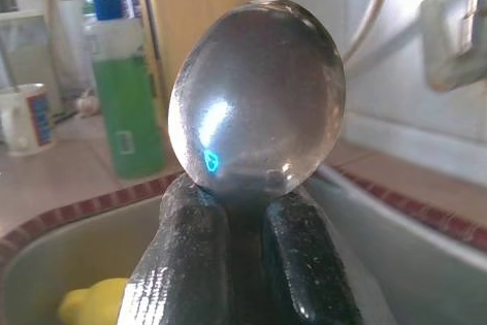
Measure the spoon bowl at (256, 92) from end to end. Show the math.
Real size ≈ 3.8 cm
Edges: (253, 192), (260, 0)
Apparent size = √((260 - 253)² + (192 - 0)²) = 192 px
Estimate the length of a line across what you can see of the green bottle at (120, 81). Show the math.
Real size ≈ 5.8 cm
Edges: (95, 86), (149, 76)
Apparent size = √((149 - 95)² + (86 - 76)²) = 55 px
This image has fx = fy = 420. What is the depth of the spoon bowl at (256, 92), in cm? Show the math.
Distance from the camera = focal length · real size / apparent size = 420 · 3.8 / 192 = 8.3 cm
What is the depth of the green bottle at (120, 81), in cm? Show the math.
Distance from the camera = focal length · real size / apparent size = 420 · 5.8 / 55 = 44.3 cm
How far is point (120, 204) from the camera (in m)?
0.431
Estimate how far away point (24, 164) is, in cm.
53.7
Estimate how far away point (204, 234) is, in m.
0.067
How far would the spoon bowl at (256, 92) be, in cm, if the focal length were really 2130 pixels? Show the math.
Distance from the camera = focal length · real size / apparent size = 2130 · 3.8 / 192 = 42.2 cm
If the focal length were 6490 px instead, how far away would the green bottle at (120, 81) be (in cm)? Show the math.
Distance from the camera = focal length · real size / apparent size = 6490 · 5.8 / 55 = 684.4 cm
